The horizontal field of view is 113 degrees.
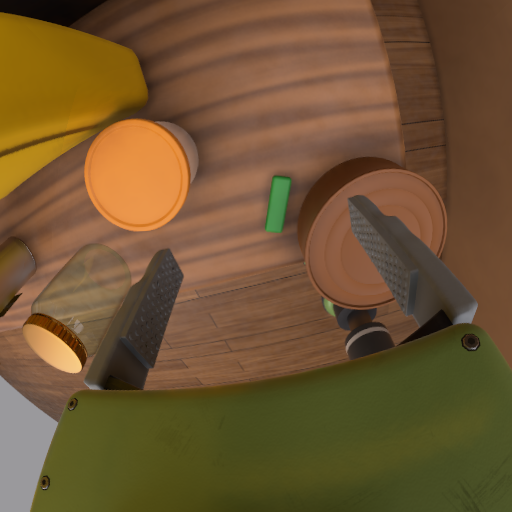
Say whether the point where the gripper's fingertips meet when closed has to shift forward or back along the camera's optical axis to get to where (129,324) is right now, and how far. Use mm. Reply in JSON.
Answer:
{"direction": "back", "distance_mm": 50}

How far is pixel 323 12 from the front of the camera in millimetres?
181

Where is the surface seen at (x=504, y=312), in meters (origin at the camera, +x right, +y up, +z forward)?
(1.129, -0.257, 0.777)

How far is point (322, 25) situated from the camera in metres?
0.190

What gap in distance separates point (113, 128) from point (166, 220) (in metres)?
0.096

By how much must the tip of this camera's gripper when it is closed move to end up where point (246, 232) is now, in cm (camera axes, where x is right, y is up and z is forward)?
(-1.4, 2.0, 17.4)

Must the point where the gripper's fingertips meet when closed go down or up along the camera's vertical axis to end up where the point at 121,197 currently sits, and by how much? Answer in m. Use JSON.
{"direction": "up", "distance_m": 0.044}

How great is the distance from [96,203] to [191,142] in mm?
114

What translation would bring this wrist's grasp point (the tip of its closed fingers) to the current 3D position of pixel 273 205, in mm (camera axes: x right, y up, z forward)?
(18, 48, 145)

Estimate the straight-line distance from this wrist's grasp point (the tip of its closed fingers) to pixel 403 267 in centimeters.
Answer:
8.4

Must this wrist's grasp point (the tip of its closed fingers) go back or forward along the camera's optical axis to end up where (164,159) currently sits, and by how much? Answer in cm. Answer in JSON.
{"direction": "forward", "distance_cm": 5.0}

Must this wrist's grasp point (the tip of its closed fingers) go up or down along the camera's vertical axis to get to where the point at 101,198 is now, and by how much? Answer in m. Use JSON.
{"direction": "up", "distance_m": 0.045}

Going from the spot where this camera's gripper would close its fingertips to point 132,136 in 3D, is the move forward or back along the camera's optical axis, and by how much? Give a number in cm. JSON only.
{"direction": "forward", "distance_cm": 3.8}

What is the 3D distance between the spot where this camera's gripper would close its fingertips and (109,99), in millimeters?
157

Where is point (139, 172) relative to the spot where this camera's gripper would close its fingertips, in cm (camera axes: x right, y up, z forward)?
(-10.2, 6.2, 5.5)

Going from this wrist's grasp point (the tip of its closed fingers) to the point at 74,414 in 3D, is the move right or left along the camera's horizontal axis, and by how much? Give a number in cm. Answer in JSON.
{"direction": "left", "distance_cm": 4.9}

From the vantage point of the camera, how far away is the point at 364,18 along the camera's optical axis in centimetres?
18.0

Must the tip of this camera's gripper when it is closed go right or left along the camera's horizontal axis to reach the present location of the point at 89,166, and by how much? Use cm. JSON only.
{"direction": "left", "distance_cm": 15.3}

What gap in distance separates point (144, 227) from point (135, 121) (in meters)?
0.097

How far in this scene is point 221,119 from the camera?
24.8cm
